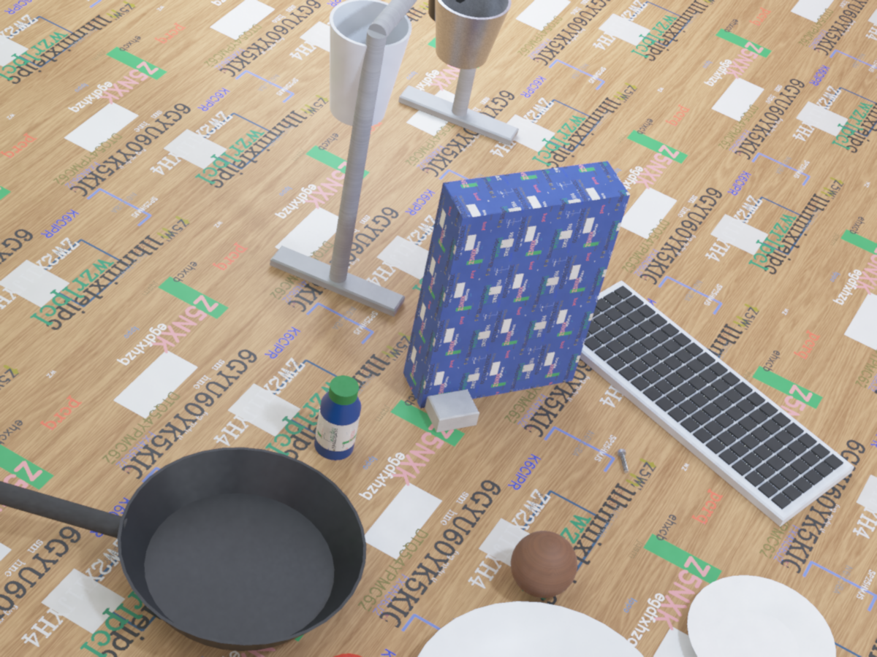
Question: What distance is there between the bolt near (622, 455) and the pan near (229, 544)?
(A) 14 cm
(B) 30 cm
(C) 21 cm
(D) 45 cm
Answer: D

Question: Please give distance of point (133, 262) from the box near (513, 279).
(A) 47 cm
(B) 73 cm
Answer: A

Question: What is the depth value of the pan near (229, 544)?
(A) 92 cm
(B) 49 cm
(C) 171 cm
(D) 26 cm
Answer: C

